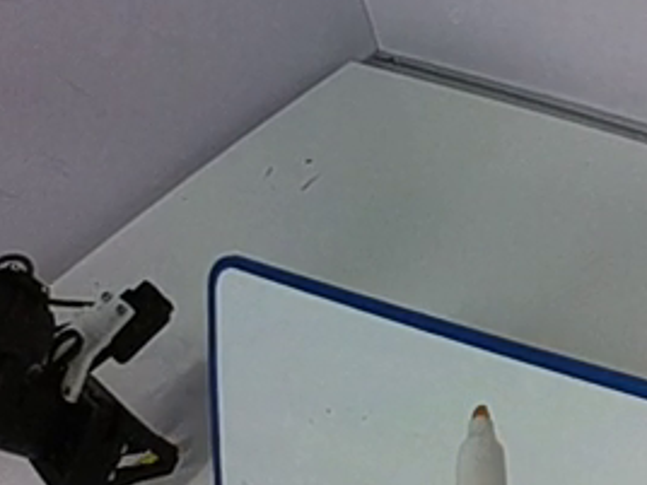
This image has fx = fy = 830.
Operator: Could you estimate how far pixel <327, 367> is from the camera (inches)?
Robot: Pixel <327, 367> sits about 15.1 inches away.
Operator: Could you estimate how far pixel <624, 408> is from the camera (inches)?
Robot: Pixel <624, 408> sits about 10.8 inches away.
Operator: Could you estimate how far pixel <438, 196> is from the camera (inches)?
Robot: Pixel <438, 196> sits about 28.9 inches away.
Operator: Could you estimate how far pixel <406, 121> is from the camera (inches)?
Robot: Pixel <406, 121> sits about 33.4 inches away.
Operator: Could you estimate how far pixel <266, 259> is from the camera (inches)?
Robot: Pixel <266, 259> sits about 29.7 inches away.
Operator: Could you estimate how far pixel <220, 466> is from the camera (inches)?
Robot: Pixel <220, 466> sits about 17.9 inches away.
